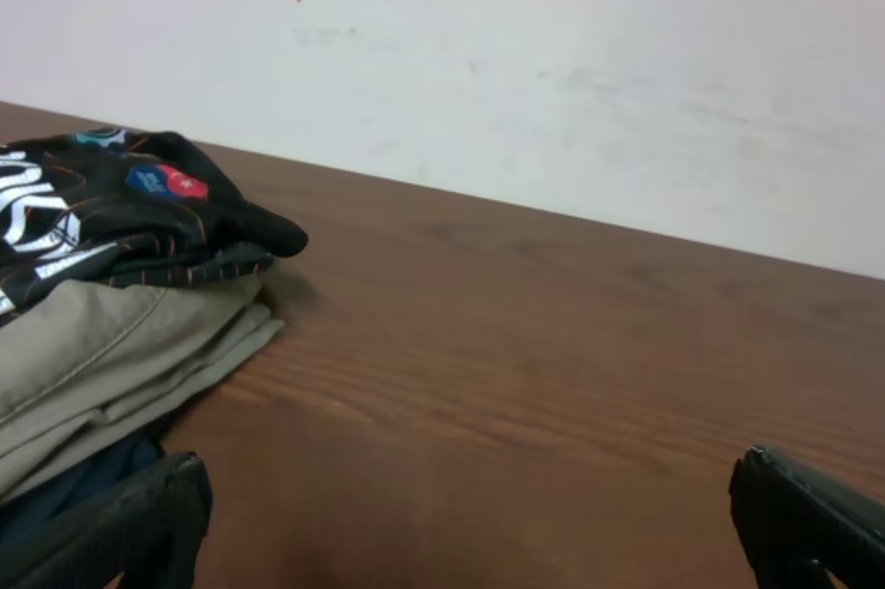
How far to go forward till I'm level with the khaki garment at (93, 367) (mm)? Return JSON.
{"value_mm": 121}
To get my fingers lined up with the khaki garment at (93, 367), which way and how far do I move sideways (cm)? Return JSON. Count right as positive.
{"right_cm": -16.0}
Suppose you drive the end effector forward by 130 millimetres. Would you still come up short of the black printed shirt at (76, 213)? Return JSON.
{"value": true}
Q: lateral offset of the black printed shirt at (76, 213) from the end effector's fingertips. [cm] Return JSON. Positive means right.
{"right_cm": -18.5}
